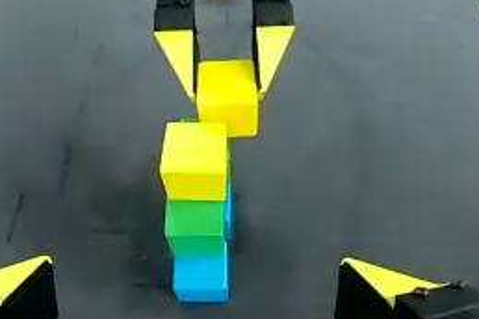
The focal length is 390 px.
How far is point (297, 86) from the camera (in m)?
0.331
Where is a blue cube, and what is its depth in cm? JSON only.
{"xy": [199, 275], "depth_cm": 20.5}
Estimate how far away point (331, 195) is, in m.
0.264
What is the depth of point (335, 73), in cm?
33.8
